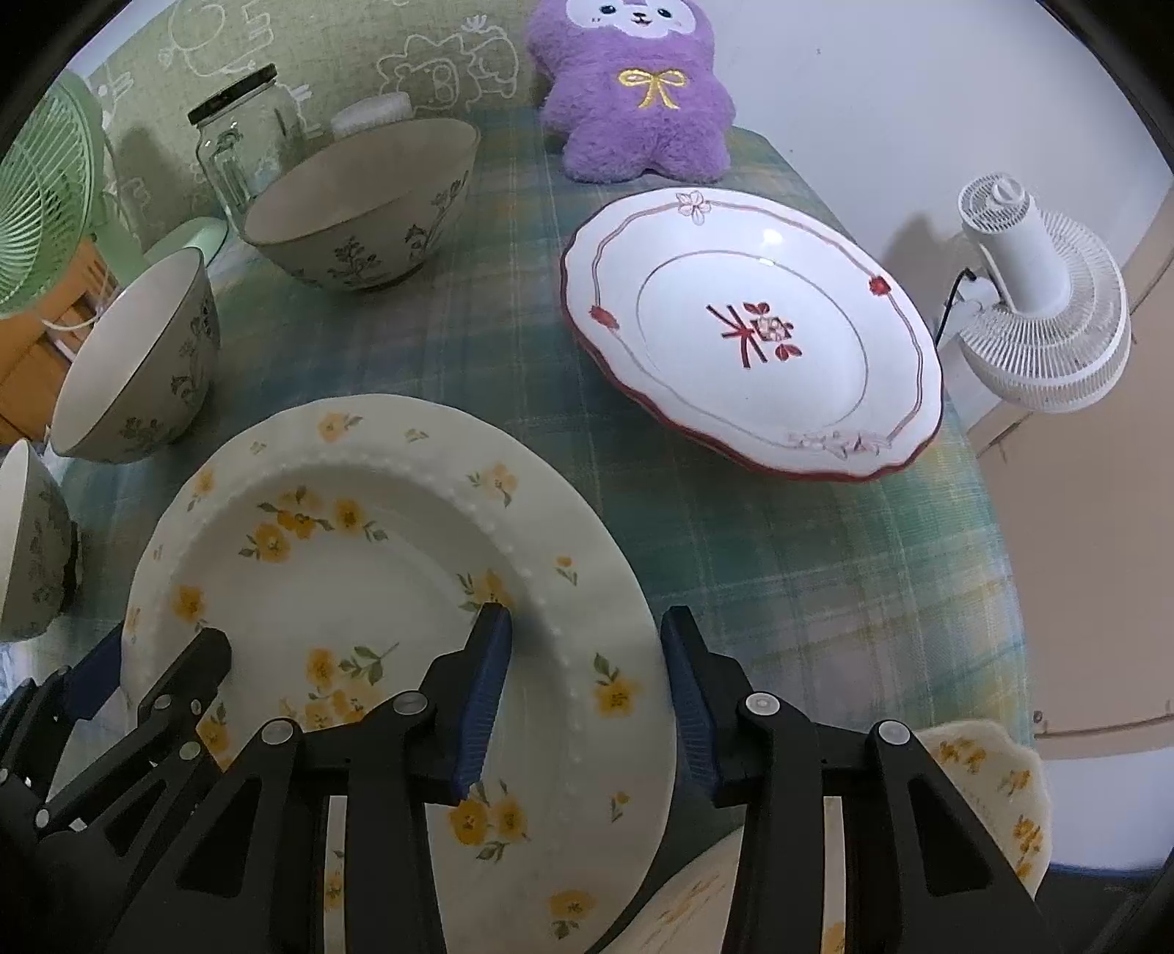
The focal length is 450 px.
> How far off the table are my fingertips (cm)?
1.6 centimeters
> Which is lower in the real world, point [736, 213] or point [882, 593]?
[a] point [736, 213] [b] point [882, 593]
b
